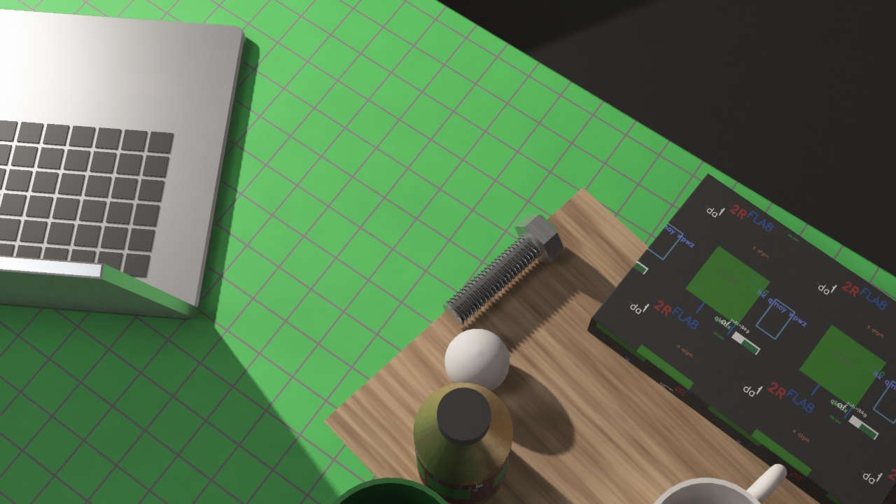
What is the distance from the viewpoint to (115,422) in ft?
2.616

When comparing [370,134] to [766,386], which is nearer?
[766,386]

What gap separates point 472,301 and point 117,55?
32.8cm

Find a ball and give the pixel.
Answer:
(477, 359)

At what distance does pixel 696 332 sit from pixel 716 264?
0.167ft

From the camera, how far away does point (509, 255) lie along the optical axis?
814mm

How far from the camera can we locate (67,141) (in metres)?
0.862

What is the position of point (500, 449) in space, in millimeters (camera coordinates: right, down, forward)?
(30, 113, 688)

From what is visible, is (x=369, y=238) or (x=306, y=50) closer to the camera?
(x=369, y=238)

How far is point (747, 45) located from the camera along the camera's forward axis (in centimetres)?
179.0

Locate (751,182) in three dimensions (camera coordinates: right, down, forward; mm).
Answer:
(432, -99, 1706)

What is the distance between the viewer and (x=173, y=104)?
873 mm

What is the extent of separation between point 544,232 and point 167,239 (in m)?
0.261

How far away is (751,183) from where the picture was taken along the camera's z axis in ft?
5.595

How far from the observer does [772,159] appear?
1.719 metres

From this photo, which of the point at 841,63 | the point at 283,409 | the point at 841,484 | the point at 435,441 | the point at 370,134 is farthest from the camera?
the point at 841,63

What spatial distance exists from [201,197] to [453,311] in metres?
0.199

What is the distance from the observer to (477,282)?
80.8cm
